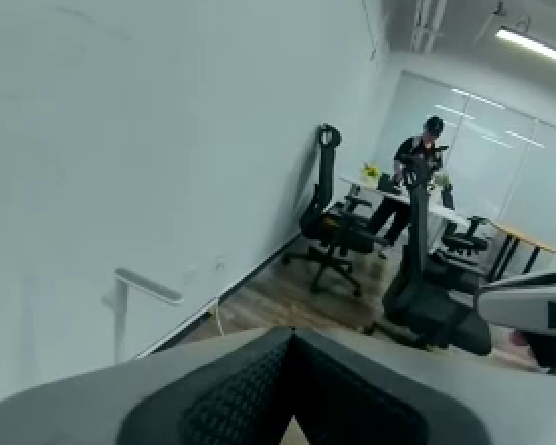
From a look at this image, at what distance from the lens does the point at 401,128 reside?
4090mm

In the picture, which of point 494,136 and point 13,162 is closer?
point 13,162

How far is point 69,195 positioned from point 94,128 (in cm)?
14.9

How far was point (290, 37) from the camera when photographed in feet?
3.694

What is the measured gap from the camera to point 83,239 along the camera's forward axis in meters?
0.655

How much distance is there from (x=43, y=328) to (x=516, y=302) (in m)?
0.871

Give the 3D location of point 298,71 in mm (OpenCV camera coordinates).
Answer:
(97, -724, 1354)

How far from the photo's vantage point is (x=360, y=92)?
9.491 ft

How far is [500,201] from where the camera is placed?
148.68 inches

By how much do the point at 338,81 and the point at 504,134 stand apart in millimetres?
3147

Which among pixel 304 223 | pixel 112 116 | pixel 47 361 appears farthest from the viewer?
pixel 304 223

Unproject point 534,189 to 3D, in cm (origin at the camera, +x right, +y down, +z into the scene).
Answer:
(365.2, -37.2, 355.6)

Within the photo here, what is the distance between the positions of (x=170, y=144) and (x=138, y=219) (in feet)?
0.741

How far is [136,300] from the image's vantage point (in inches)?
37.27

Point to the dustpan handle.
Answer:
(154, 288)

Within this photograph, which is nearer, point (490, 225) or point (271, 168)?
point (271, 168)

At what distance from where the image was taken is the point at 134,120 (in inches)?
25.38

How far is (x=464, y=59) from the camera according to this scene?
3.512m
